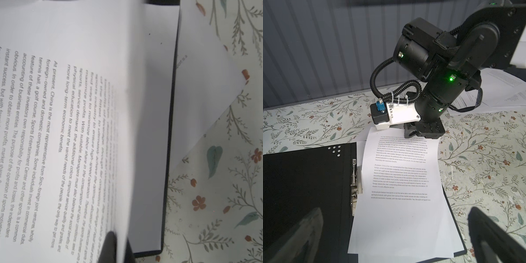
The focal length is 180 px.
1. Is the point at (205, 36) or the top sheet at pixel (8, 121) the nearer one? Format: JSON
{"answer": "top sheet at pixel (8, 121)"}
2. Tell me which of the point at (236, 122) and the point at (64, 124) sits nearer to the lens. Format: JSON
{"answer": "point at (64, 124)"}
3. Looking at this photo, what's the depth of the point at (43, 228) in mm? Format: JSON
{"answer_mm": 147}
